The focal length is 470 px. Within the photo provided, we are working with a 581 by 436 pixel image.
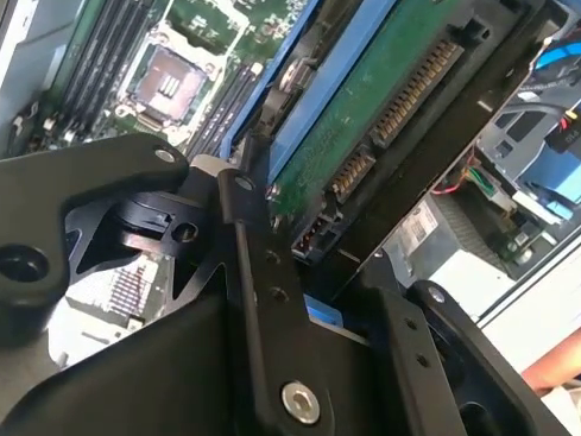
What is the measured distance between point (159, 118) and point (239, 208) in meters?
0.37

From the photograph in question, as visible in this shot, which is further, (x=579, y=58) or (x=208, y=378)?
(x=579, y=58)

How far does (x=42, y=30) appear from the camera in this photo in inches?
13.03

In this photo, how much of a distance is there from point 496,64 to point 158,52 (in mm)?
376

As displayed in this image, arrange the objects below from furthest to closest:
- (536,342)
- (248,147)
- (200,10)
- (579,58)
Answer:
(536,342), (200,10), (579,58), (248,147)

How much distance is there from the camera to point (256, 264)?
0.290 feet

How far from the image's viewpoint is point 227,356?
0.08 meters

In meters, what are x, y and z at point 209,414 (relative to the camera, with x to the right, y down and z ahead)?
(-0.011, 0.028, 0.067)

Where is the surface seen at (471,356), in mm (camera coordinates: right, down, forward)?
(40, 31, 106)

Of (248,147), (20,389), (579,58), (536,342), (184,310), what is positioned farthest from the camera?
(536,342)

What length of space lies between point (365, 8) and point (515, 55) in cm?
4.8

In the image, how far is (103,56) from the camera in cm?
41.3

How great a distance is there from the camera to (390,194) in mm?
109

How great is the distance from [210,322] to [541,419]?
66mm

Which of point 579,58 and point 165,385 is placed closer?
point 165,385

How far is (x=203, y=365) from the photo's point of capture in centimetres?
7.4

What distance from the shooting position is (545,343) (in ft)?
2.25

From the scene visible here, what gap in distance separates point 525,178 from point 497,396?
0.32 metres

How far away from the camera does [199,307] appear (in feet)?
0.28

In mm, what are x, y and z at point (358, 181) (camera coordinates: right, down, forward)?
(16, -9, 111)

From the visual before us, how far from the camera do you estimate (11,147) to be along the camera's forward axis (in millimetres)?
410

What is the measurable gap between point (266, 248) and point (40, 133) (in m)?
0.44

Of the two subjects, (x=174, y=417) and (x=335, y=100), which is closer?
(x=174, y=417)
